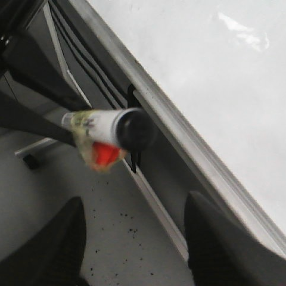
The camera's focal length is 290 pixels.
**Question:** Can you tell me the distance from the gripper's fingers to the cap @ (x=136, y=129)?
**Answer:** 1.5in

